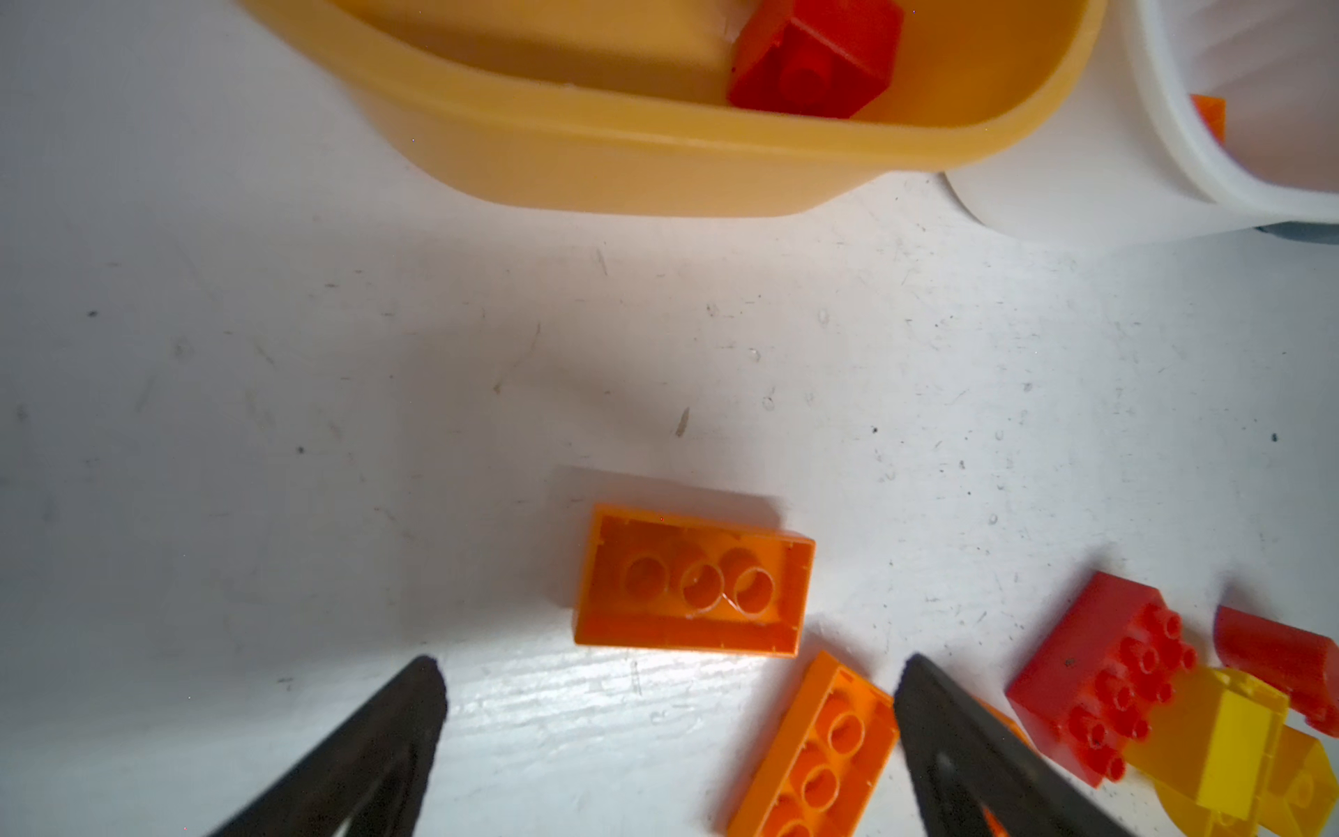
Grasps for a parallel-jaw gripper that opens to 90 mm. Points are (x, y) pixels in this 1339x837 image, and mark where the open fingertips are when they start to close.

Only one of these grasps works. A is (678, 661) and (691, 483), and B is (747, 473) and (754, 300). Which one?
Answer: A

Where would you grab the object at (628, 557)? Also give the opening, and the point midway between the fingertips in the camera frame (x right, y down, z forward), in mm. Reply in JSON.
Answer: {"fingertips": [[672, 676], [708, 473]], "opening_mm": 55, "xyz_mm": [6, 44, 135]}

